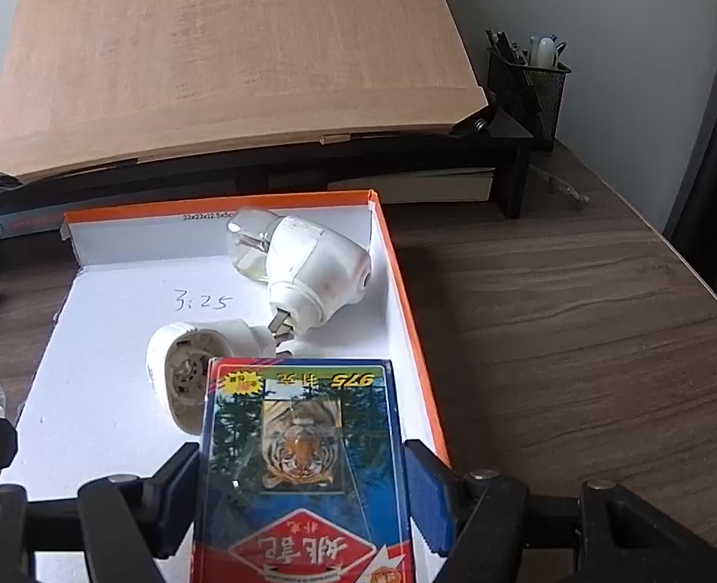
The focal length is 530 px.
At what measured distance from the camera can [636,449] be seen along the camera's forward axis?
0.27 m

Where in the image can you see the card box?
[302, 468]

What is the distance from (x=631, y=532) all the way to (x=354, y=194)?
0.32m

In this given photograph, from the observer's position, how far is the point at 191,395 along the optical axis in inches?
9.49

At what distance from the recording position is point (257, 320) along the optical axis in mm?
333

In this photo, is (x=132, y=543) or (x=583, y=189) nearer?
(x=132, y=543)

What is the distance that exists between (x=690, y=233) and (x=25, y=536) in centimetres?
89.2

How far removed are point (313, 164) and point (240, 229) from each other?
3.65 inches

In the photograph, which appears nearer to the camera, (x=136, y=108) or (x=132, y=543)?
(x=132, y=543)

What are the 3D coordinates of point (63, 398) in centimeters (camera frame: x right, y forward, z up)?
(-17.3, 27.7, -6.2)

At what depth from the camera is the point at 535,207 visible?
0.46 meters

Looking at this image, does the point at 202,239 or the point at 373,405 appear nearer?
the point at 373,405

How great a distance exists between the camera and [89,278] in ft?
1.19

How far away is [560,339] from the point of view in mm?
335

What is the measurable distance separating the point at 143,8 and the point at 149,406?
1.084 feet

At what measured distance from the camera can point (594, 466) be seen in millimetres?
260

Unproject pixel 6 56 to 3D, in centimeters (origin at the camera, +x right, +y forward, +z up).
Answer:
(-29.6, 35.7, 21.1)

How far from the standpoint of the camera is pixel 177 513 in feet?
0.33
